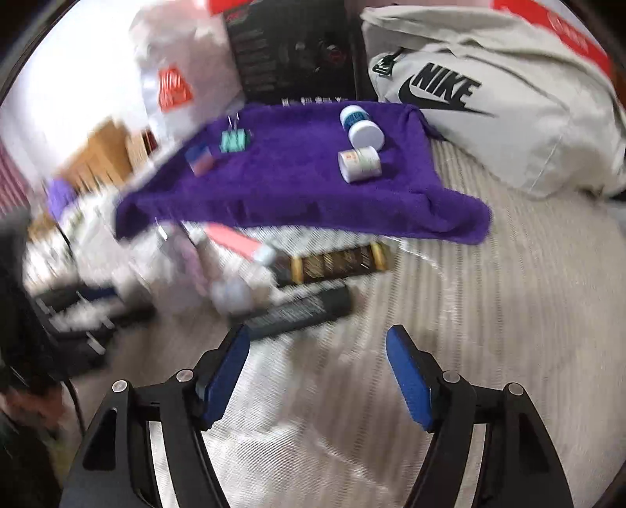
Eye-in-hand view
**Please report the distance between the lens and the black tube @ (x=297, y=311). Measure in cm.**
14.2 cm.

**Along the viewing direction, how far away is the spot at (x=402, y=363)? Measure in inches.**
3.5 in.

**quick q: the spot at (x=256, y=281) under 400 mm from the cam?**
Yes.

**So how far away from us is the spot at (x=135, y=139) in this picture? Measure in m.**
0.569 m.

